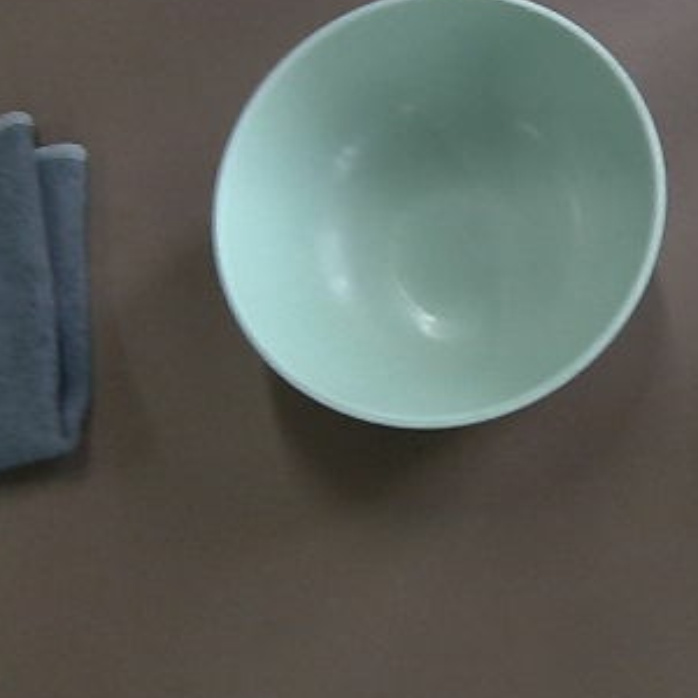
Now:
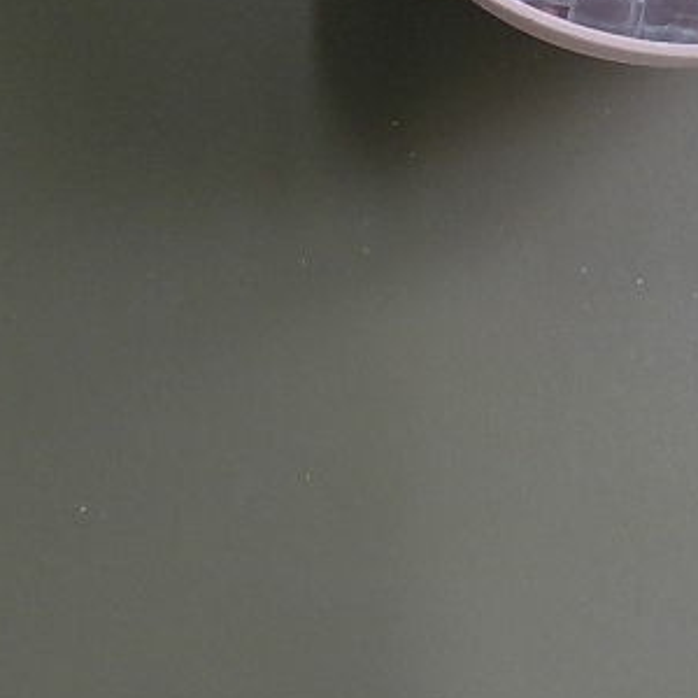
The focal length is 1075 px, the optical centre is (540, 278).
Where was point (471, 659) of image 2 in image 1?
out of view
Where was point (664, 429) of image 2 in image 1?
out of view
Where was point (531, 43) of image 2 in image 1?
out of view
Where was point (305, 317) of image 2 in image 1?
out of view
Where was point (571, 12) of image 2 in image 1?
out of view
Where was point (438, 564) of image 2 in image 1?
out of view
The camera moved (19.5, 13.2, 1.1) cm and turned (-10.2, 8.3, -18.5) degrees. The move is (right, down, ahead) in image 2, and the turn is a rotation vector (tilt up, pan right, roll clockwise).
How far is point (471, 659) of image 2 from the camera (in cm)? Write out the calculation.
Same point in image 1: out of view, so can't triangulate
Estimated depth ≈ 33.7 cm
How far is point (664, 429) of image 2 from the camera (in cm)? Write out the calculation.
Same point in image 1: out of view, so can't triangulate
Estimated depth ≈ 34.4 cm
